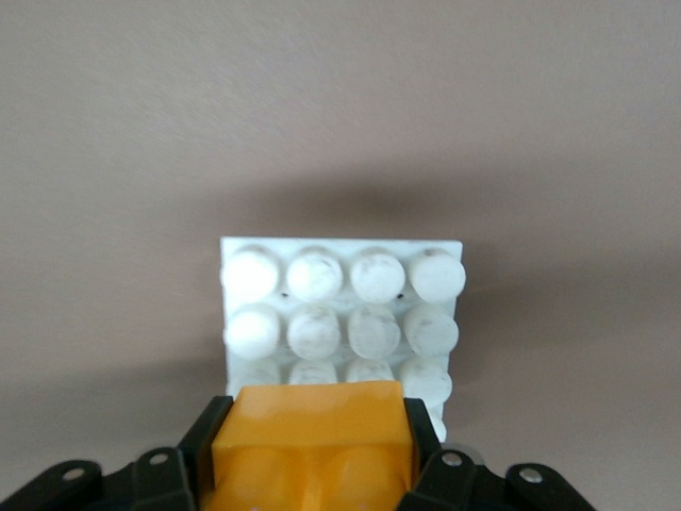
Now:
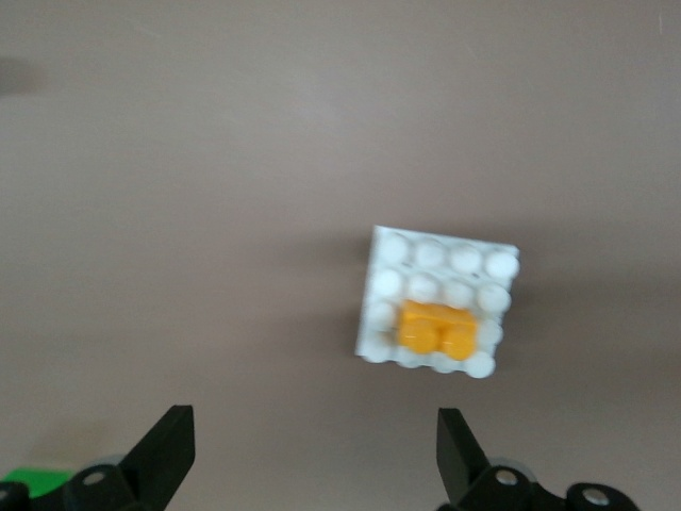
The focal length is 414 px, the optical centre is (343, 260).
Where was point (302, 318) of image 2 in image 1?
[129, 404]
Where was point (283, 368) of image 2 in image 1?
hidden
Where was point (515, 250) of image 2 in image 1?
[458, 248]
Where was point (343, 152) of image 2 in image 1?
[132, 113]
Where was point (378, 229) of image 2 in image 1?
[225, 243]
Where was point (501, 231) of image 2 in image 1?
[432, 219]
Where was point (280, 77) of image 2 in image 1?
out of view
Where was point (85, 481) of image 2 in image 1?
on the gripper
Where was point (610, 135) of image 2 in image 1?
[591, 36]
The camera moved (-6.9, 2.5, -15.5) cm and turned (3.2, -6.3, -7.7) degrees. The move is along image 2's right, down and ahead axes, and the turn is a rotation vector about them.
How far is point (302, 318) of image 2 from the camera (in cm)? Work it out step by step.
Match in image 1: (129, 404)
Lens distortion: small
Without the rotation = (129, 404) rotated by (-3.2, 6.3, 7.7) degrees = (162, 396)
Disparity in x = 162 - 302 = -140 px
Pixels from centre = 162 - 343 = -181 px
Depth = (focal length * move right - pixels from centre * move ahead) / disparity = (414 * (-6.9) - (-181) * (-15.5)) / (-140) = (-2856.6 - 2805.5) / (-140) = -5662.1 / (-140) = 40.4 cm
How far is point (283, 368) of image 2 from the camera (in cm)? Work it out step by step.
Match in image 1: hidden, so can't triangulate
Depth: about 41.3 cm
